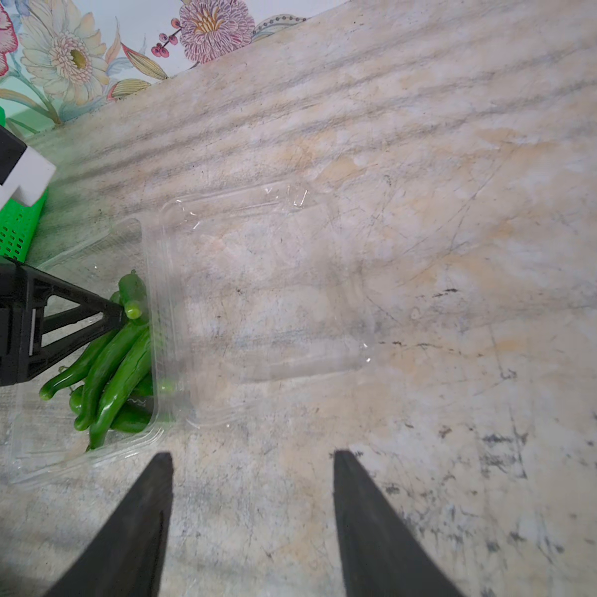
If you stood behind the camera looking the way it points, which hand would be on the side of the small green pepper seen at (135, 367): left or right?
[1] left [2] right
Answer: [1] left
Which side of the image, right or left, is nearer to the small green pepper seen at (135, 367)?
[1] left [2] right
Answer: [1] left
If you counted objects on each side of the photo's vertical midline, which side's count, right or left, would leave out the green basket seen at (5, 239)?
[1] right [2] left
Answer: [1] right
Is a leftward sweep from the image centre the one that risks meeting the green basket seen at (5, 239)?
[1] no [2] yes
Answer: [2] yes
